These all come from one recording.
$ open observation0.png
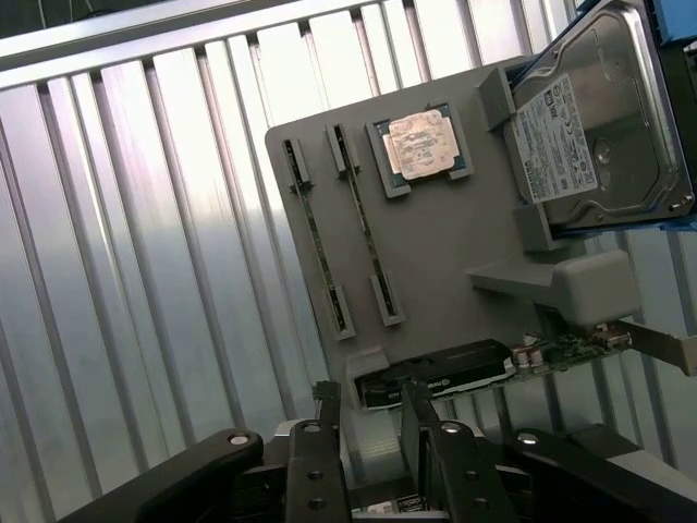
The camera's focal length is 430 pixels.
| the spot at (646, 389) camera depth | 13.0in |
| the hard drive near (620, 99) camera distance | 7.4in |
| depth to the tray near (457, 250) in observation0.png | 12.4in |
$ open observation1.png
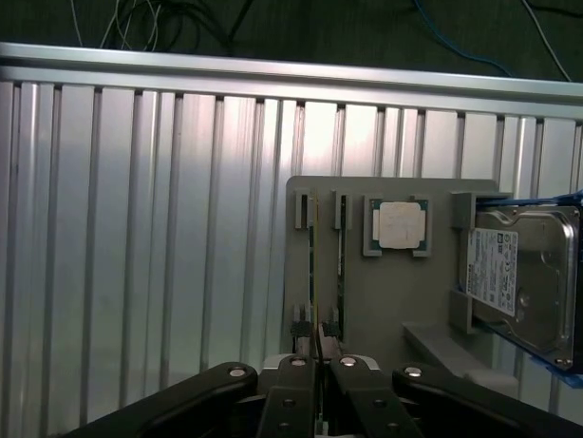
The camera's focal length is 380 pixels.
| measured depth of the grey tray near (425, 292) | 14.2in |
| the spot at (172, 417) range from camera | 3.3in |
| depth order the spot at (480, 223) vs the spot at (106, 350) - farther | the spot at (106, 350) |
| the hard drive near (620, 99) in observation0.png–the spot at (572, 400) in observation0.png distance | 9.1in |
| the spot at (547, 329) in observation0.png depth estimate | 12.3in |
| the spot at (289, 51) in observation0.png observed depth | 12.5in |
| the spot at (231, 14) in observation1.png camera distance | 46.7in |
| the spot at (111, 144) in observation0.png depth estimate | 12.5in |
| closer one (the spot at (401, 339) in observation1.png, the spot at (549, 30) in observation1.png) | the spot at (401, 339) in observation1.png |
